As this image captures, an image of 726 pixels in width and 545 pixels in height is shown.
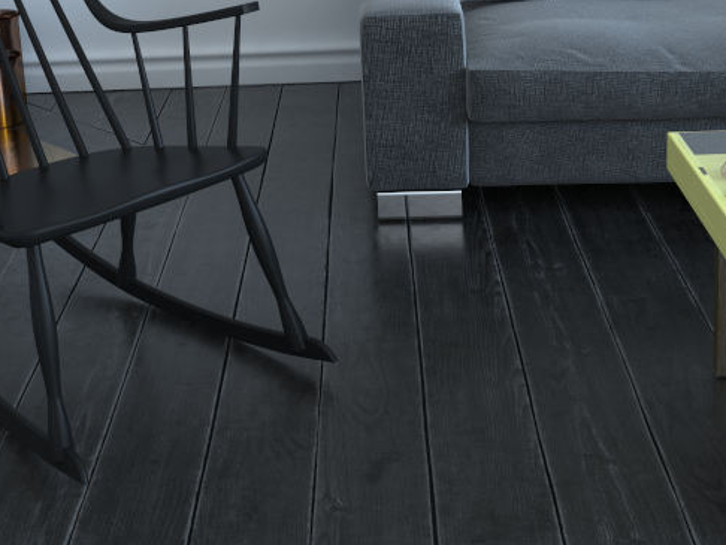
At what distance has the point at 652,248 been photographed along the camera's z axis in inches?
111

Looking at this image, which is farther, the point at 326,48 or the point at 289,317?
the point at 326,48

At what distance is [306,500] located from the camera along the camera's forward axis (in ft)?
6.71

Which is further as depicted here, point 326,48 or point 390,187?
point 326,48

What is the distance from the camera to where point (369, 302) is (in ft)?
8.65

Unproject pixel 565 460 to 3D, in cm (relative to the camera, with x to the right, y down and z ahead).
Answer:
(30, 27, 213)

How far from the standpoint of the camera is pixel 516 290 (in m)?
2.67

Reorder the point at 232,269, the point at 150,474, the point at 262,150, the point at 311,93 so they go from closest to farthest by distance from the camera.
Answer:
the point at 150,474 → the point at 262,150 → the point at 232,269 → the point at 311,93

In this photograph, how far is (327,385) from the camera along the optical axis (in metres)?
2.35

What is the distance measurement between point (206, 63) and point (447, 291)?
5.34 ft

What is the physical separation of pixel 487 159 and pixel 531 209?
188mm

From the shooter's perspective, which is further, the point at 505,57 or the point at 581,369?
the point at 505,57

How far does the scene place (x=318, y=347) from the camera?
92.5 inches

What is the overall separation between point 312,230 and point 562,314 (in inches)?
25.5

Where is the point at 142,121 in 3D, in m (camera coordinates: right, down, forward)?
(-0.63, -0.42, 3.74)

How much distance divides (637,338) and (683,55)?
718 millimetres

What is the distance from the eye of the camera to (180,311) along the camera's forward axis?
2.58m

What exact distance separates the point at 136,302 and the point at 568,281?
33.6 inches

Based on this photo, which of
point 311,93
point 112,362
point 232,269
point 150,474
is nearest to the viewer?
point 150,474

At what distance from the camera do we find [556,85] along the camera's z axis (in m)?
2.82

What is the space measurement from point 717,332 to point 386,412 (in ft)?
1.85

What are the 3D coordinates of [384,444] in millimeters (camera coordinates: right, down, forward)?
(30, 263, 2179)

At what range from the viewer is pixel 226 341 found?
2504mm
